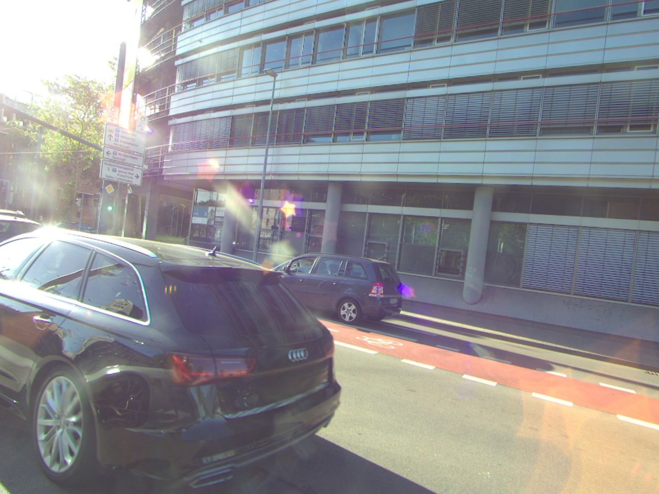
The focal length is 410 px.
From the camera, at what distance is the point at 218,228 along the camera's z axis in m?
23.0

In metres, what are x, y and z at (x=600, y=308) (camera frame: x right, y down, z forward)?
(8.37, 1.84, 12.52)

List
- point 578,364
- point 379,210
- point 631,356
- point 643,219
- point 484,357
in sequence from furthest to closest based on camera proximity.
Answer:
point 379,210
point 643,219
point 631,356
point 578,364
point 484,357

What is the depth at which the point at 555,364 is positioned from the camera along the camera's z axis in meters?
8.34

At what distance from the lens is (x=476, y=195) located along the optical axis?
556 inches

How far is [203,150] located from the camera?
68.9 ft

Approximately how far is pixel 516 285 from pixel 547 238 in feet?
6.01

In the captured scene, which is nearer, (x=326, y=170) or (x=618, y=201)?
(x=618, y=201)

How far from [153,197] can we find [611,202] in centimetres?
2494

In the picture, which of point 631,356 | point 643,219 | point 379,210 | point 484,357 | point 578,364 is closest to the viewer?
point 484,357

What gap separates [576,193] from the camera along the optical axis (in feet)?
43.8

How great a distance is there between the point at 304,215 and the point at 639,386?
13.9 metres

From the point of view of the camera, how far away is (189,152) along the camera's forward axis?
21455 millimetres

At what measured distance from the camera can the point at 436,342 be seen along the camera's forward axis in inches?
357

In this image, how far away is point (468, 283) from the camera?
14.0 metres

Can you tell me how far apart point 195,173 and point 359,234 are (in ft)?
31.5

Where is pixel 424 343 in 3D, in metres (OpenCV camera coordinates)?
(2.04, 2.01, 8.71)

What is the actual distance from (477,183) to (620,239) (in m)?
4.55

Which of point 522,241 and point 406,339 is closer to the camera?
point 406,339

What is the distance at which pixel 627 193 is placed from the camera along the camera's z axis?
12435mm

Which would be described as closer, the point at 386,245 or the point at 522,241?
the point at 522,241

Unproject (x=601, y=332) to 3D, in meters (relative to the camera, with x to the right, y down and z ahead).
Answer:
(8.01, 2.43, 11.96)

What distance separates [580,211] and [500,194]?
8.24ft
